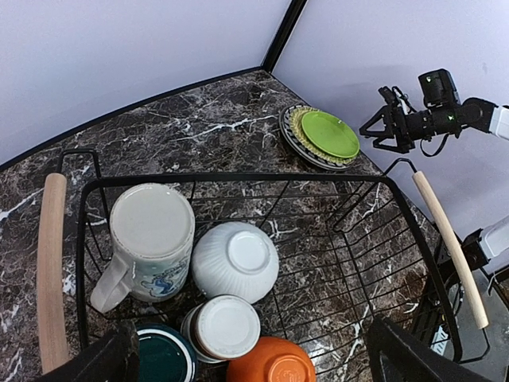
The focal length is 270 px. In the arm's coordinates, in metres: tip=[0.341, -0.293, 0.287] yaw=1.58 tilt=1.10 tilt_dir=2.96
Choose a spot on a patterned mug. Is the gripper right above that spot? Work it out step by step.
Patterned mug: pixel (151, 218)
Spot straight below the gripper: (192, 354)
Offset right in the image ≈ -0.051 m
Offset up in the image ≈ 0.104 m
Image right, in the arm's axes = (cos(yaw), sin(yaw)) = (cos(1.58), sin(1.58)) = (-0.009, 1.000)
Image up, in the arm's axes = (-sin(yaw), cos(yaw)) = (-1.000, -0.009)
Move = offset right · image right + offset up · image up = -0.051 · (-0.009, 1.000) + 0.104 · (-1.000, -0.009) = (-0.104, -0.052) m
Goal = tip + move = (0.341, -0.293) + (-0.104, -0.052) = (0.237, -0.345) m
Distance to move = √((-0.104)² + (-0.052)²) = 0.116 m
Lined up (within 0.02 m)? 0.116 ≥ 0.02, so no
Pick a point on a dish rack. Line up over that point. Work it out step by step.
Dish rack: pixel (358, 262)
Spot straight below the gripper: (192, 354)
Offset right in the image ≈ 0.312 m
Offset up in the image ≈ 0.168 m
Image right, in the arm's axes = (cos(yaw), sin(yaw)) = (cos(1.58), sin(1.58)) = (-0.009, 1.000)
Image up, in the arm's axes = (-sin(yaw), cos(yaw)) = (-1.000, -0.009)
Move = offset right · image right + offset up · image up = 0.312 · (-0.009, 1.000) + 0.168 · (-1.000, -0.009) = (-0.171, 0.310) m
Goal = tip + move = (0.341, -0.293) + (-0.171, 0.310) = (0.170, 0.017) m
Distance to move = √((-0.171)² + 0.310²) = 0.354 m
Lined up before moving (within 0.02 m)? 0.354 ≥ 0.02, so no
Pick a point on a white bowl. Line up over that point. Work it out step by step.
White bowl: pixel (234, 260)
Spot straight below the gripper: (192, 354)
Offset right in the image ≈ 0.044 m
Offset up in the image ≈ 0.111 m
Image right, in the arm's axes = (cos(yaw), sin(yaw)) = (cos(1.58), sin(1.58)) = (-0.009, 1.000)
Image up, in the arm's axes = (-sin(yaw), cos(yaw)) = (-1.000, -0.009)
Move = offset right · image right + offset up · image up = 0.044 · (-0.009, 1.000) + 0.111 · (-1.000, -0.009) = (-0.111, 0.043) m
Goal = tip + move = (0.341, -0.293) + (-0.111, 0.043) = (0.230, -0.250) m
Distance to move = √((-0.111)² + 0.043²) = 0.119 m
Lined up before moving (within 0.02 m)? 0.119 ≥ 0.02, so no
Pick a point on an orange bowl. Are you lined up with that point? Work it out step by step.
Orange bowl: pixel (276, 360)
Spot straight below the gripper: (192, 354)
Offset right in the image ≈ 0.097 m
Offset up in the image ≈ -0.002 m
Image right, in the arm's axes = (cos(yaw), sin(yaw)) = (cos(1.58), sin(1.58)) = (-0.009, 1.000)
Image up, in the arm's axes = (-sin(yaw), cos(yaw)) = (-1.000, -0.009)
Move = offset right · image right + offset up · image up = 0.097 · (-0.009, 1.000) + (-0.002) · (-1.000, -0.009) = (0.001, 0.097) m
Goal = tip + move = (0.341, -0.293) + (0.001, 0.097) = (0.342, -0.196) m
Distance to move = √(0.001² + 0.097²) = 0.097 m
Lined up (within 0.02 m)? 0.097 ≥ 0.02, so no
